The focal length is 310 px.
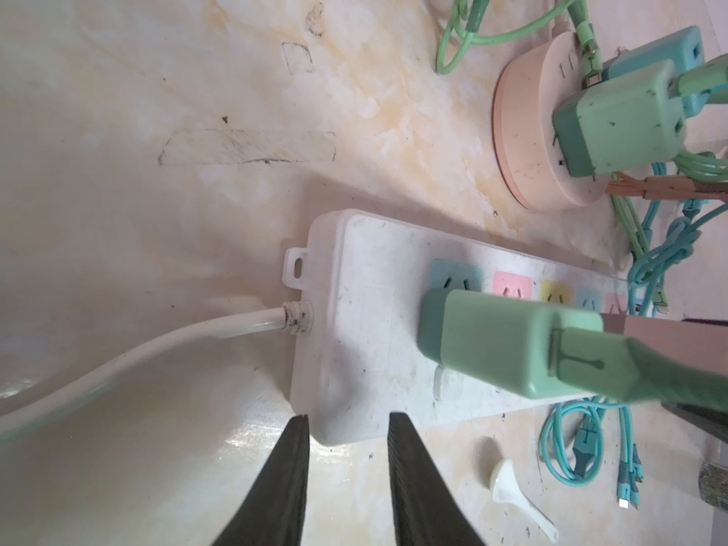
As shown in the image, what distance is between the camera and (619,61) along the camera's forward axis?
181 mm

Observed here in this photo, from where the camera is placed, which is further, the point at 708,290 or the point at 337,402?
the point at 708,290

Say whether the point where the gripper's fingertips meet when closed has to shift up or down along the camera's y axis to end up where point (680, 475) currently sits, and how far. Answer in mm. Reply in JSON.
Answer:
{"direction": "down", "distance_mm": 197}

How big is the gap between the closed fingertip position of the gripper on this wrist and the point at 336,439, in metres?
0.01

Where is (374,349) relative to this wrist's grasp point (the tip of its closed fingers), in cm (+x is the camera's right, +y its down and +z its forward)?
(1.0, -2.1, 1.7)

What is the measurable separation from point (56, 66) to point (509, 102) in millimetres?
208

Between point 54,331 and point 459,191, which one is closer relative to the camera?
point 54,331

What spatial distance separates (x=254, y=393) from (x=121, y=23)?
12.7cm

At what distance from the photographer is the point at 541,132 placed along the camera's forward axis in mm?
172

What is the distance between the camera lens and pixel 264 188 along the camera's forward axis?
0.12 m

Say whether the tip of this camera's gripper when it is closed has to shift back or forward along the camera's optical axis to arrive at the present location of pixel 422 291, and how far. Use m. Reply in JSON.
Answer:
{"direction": "forward", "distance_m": 0.029}

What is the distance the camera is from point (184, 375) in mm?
105

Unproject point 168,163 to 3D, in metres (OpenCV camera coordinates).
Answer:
(-0.067, -0.035, 0.099)

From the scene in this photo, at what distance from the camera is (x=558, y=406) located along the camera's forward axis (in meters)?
0.24

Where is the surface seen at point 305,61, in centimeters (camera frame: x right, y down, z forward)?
(-2.5, -8.4, 12.4)

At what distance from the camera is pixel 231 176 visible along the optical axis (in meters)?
0.11

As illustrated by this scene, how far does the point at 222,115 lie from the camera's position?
10.8 cm

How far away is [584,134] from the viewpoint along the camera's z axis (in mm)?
169

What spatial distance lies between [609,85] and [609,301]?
132 mm

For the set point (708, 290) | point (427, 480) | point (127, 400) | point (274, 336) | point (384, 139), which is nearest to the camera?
point (427, 480)

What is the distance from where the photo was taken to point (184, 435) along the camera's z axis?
0.11 metres

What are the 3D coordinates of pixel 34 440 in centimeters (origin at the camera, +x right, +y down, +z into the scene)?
(-9.6, 4.5, 8.5)

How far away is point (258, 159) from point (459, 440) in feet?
0.59

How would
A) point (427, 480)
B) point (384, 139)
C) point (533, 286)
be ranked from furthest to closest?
point (533, 286) > point (384, 139) > point (427, 480)

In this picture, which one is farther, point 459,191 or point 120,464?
point 459,191

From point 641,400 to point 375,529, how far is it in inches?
5.32

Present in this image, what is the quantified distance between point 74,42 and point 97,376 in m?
0.10
